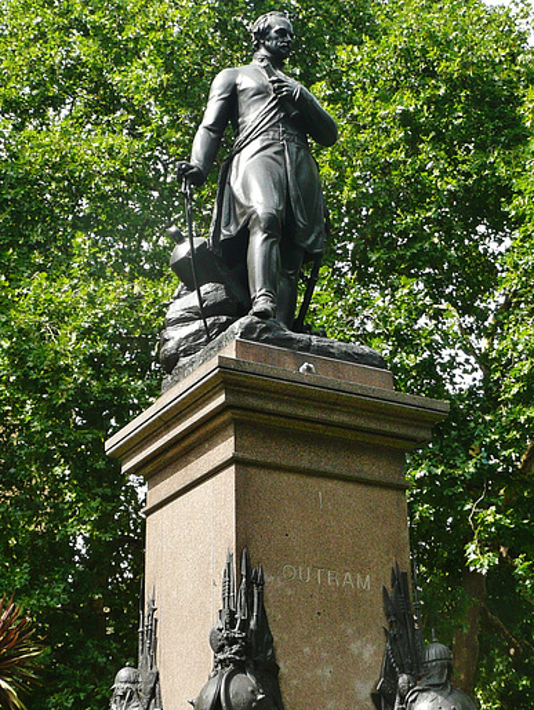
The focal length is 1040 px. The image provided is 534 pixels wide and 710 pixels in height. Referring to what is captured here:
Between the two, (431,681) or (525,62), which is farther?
(525,62)

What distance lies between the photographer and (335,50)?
20060 mm

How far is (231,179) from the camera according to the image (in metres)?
7.12

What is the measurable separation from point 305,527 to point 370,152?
41.3 feet

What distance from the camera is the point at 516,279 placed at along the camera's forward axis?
1633cm

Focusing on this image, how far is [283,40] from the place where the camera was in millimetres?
7520

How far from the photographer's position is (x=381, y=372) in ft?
21.7

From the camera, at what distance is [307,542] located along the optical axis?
5.81 metres

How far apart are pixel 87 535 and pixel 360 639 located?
35.9 feet

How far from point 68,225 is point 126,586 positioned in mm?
6598

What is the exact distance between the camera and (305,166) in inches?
282

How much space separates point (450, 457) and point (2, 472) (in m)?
7.57

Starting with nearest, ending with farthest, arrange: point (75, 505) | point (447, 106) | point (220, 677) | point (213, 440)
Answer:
point (220, 677), point (213, 440), point (75, 505), point (447, 106)

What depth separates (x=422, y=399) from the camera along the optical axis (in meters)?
6.34

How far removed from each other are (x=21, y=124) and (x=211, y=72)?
417 centimetres

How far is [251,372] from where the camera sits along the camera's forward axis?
5.77m

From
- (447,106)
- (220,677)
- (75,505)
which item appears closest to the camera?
(220,677)

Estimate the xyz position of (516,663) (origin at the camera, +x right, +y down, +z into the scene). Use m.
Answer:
(4.54, 5.62, 18.70)

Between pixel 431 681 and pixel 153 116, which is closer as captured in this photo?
pixel 431 681

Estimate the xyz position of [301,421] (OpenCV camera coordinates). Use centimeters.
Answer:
(20, 38, 601)

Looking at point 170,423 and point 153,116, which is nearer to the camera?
point 170,423

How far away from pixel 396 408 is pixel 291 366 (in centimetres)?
70

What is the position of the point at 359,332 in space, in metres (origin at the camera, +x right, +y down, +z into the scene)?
(1.45, -0.34, 16.27)
